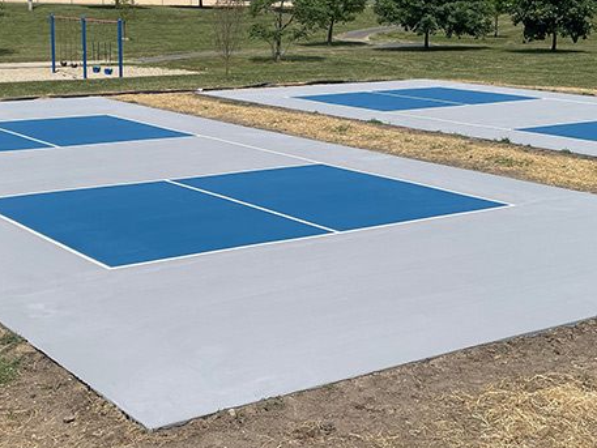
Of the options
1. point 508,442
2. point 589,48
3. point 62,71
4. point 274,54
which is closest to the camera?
point 508,442

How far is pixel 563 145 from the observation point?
17070mm

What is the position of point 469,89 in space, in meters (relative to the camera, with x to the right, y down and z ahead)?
(4.88, -3.83, 27.57)

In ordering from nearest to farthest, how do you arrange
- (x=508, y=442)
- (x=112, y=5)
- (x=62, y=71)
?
(x=508, y=442), (x=62, y=71), (x=112, y=5)

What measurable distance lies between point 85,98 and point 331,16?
22.5m

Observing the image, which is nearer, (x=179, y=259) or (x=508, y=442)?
(x=508, y=442)

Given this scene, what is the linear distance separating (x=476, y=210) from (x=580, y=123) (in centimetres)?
953

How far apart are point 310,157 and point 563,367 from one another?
936 cm

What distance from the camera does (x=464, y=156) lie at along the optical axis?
15.9 meters

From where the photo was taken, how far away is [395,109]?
73.6ft

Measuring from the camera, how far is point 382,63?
3810 centimetres

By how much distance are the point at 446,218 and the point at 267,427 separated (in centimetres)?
587

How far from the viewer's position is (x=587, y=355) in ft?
23.1

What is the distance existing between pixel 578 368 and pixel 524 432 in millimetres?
1194

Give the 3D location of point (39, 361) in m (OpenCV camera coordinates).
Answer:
(-1.81, 0.96, 6.95)

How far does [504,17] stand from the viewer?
7384 centimetres

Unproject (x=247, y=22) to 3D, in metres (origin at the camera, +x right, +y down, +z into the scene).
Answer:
(-2.89, -11.40, 55.15)

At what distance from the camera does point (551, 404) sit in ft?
20.3

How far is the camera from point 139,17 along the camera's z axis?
64.3 metres

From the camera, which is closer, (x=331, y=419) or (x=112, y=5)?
(x=331, y=419)

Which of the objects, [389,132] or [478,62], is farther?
[478,62]

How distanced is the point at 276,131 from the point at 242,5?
59.3 ft

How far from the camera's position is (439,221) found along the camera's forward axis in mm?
11147
